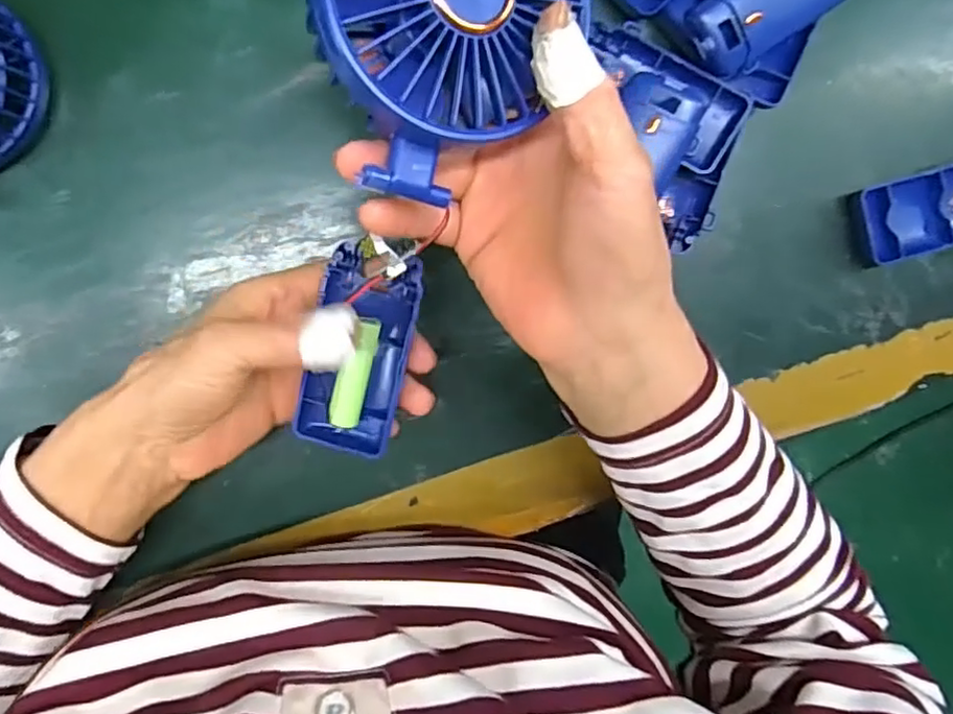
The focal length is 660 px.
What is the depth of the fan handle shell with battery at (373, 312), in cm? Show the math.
Edges: (388, 247), (344, 451)
Physical size: about 9.2 cm
Size in the image = sqrt((388 - 344)^2 + (451 - 247)^2) = 209 px
Depth = focal length * physical size / size in the image = 660 * 9.2 / 209 = 29.1 cm
